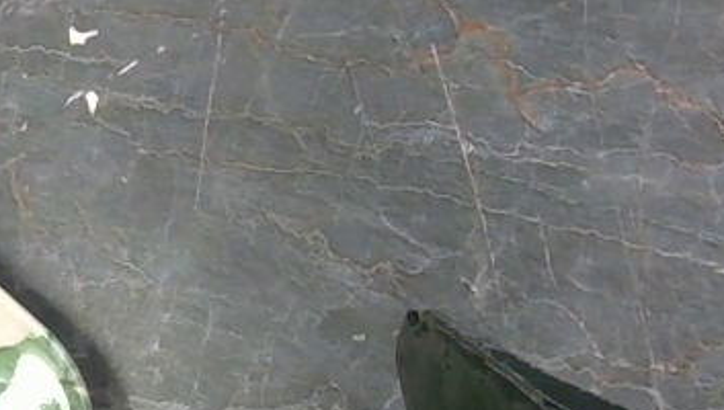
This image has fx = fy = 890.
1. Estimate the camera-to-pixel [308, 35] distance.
30.3 cm
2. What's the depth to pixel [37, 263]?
29.1 cm
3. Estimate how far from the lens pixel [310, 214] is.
29.2 cm
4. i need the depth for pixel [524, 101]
29.7 cm
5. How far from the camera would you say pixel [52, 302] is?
28.9 cm
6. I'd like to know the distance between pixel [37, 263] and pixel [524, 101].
16.8 cm
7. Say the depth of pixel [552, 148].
29.4 cm
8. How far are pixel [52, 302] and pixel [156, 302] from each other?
3.7 cm
